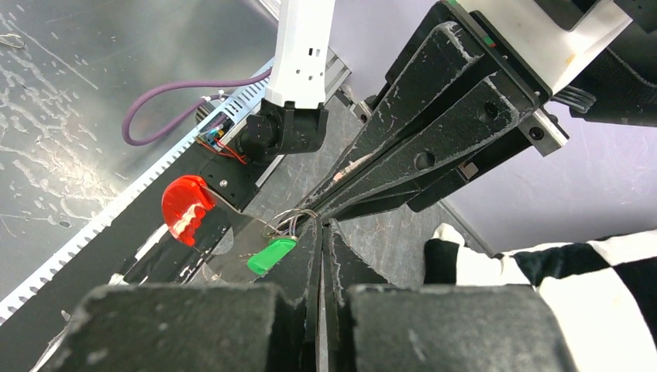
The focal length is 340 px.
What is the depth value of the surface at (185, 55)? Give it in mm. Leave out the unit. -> 509
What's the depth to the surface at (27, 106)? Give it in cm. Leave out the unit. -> 37.7
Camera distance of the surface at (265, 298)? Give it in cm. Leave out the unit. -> 3.5
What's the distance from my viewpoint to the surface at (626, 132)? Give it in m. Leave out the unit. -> 0.569
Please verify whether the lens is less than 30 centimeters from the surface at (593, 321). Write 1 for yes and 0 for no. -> 0
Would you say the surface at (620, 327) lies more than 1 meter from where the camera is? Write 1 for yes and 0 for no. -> 0
